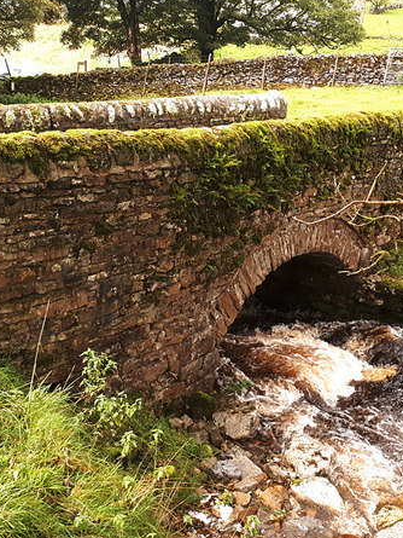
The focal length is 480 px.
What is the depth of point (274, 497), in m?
4.93
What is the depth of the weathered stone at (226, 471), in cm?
520.7
